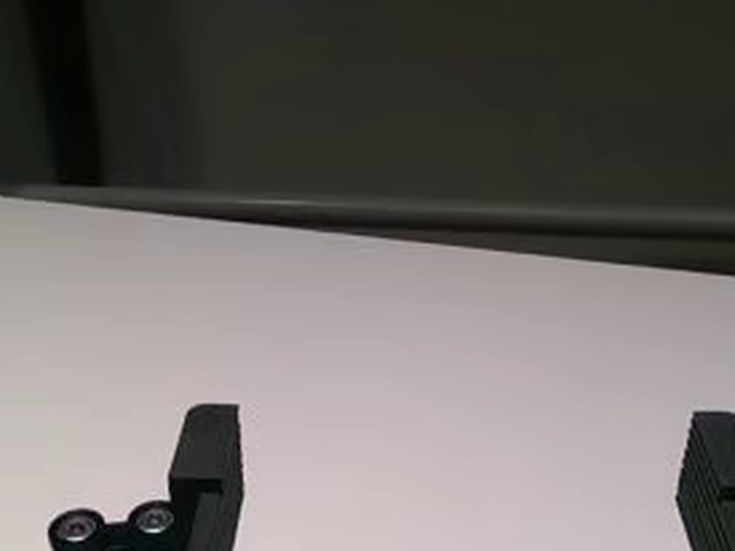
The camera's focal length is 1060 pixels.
the spot at pixel (38, 276) depth: 463 millimetres.
distance camera to the spot at pixel (151, 287): 451 millimetres.
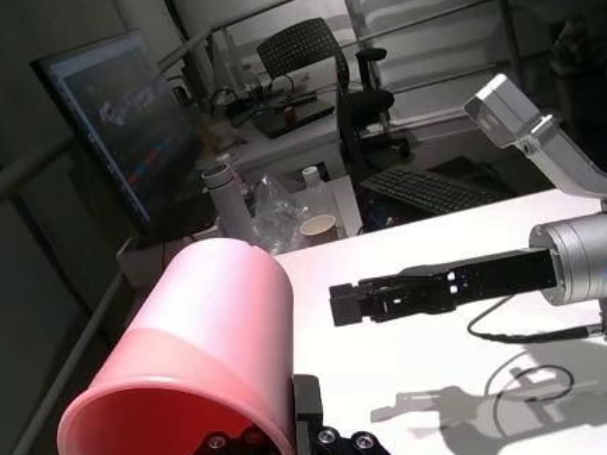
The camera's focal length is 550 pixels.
the spot at pixel (341, 238) depth: 1140 millimetres.
distance camera to the spot at pixel (362, 108): 2823 millimetres.
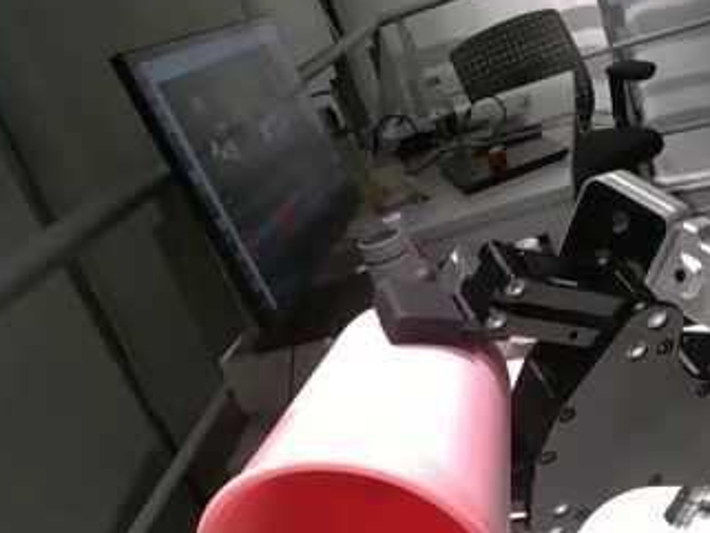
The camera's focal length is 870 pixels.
the spot at pixel (202, 357) depth: 1760 millimetres.
distance camera to the spot at pixel (405, 1): 3610 millimetres.
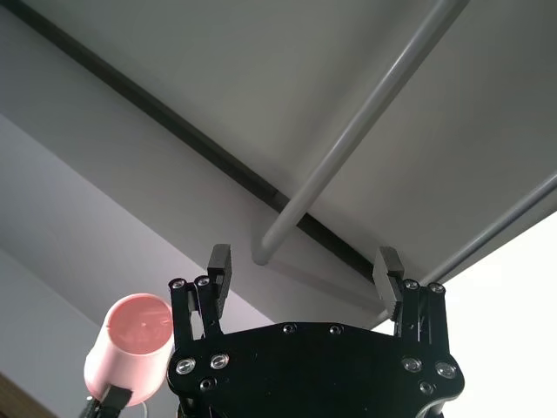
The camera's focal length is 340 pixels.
the spot at pixel (372, 225) depth: 994 millimetres.
distance camera to the spot at pixel (383, 50): 801 millimetres.
